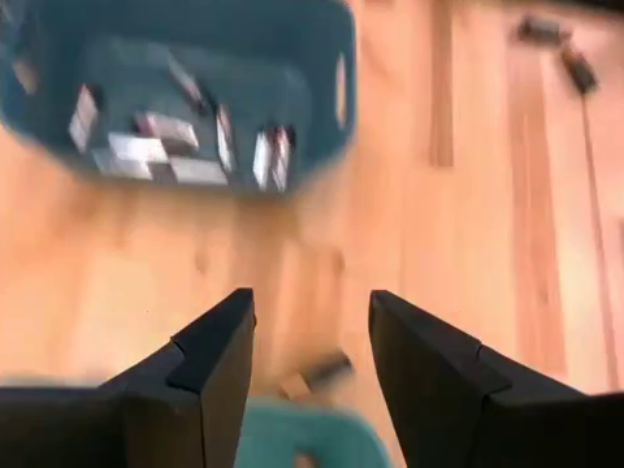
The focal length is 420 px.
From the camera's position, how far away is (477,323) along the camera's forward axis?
0.32m

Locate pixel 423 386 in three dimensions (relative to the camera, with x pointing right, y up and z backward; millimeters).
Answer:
(20, -28, -77)

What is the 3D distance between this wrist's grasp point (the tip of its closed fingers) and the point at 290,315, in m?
0.18

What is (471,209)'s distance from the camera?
34.9 cm

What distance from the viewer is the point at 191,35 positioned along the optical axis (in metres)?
0.31

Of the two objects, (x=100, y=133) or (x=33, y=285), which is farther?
(x=100, y=133)

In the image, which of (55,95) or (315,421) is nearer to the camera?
(315,421)

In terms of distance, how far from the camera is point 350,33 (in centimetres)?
27.6

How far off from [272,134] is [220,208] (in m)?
0.07

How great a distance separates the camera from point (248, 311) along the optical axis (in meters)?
0.09

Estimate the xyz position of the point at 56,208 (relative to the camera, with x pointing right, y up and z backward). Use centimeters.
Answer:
(-17.4, 1.7, -27.3)

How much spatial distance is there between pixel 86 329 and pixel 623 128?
1.594 ft

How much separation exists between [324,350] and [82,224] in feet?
0.61

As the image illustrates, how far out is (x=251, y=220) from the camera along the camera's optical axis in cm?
30.3

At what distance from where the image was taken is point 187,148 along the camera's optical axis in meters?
0.30

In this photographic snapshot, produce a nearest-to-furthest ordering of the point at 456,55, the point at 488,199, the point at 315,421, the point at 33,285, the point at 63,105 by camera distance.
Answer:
the point at 315,421
the point at 33,285
the point at 63,105
the point at 488,199
the point at 456,55

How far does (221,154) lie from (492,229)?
0.22 metres

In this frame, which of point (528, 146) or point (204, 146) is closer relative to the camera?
point (204, 146)

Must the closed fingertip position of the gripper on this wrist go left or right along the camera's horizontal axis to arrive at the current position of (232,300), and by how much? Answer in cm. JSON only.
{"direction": "left", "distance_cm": 1.9}

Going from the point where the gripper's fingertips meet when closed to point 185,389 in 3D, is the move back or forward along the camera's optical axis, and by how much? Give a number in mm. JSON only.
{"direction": "back", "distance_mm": 52}

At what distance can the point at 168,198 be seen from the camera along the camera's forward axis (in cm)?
29.4

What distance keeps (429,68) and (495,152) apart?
3.70 inches

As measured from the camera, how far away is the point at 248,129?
12.62 inches

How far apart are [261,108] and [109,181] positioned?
0.417 ft

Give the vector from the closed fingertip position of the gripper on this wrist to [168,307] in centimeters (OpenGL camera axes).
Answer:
(-9.6, -2.8, -16.2)

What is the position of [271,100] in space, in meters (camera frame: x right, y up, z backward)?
(-0.033, 0.105, -0.333)

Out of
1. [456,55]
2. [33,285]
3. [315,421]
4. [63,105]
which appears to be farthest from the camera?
[456,55]
